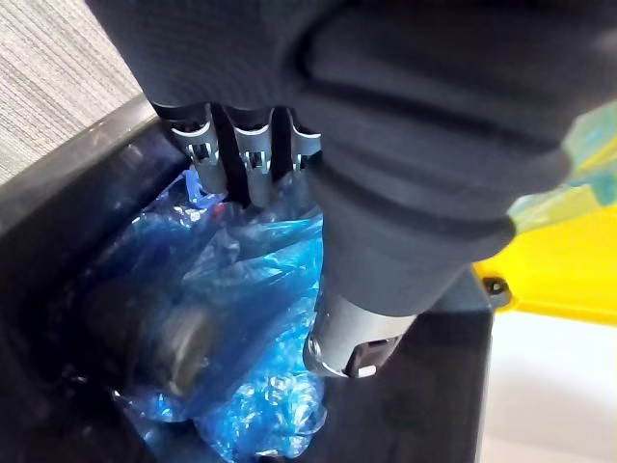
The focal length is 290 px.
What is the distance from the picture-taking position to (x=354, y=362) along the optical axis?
11.7cm

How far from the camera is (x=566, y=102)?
4.3 cm

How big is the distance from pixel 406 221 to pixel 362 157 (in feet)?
0.062

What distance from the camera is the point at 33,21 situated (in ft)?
1.278

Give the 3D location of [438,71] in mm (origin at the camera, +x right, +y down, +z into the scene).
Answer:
(19, -26, 44)

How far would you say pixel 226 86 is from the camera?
72 mm

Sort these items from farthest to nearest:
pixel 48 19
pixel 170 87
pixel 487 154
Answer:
pixel 48 19 → pixel 170 87 → pixel 487 154

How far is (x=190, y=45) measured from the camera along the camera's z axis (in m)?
0.061

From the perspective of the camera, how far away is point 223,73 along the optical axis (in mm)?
67

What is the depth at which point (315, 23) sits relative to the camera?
5.2 centimetres

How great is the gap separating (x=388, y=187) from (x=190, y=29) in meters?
0.052

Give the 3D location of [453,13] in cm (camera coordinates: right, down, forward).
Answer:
(1.9, -3.1, 3.9)

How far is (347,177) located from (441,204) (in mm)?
23

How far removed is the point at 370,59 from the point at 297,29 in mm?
17

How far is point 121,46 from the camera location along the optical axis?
70mm

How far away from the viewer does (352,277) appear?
0.291 ft

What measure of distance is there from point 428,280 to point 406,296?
0.041 feet

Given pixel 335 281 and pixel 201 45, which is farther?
pixel 335 281

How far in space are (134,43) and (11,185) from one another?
10.9 cm

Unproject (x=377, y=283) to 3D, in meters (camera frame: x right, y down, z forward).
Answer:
(0.018, 0.012, 0.084)

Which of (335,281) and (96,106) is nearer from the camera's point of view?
(335,281)

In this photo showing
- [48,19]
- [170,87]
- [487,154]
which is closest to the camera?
[487,154]
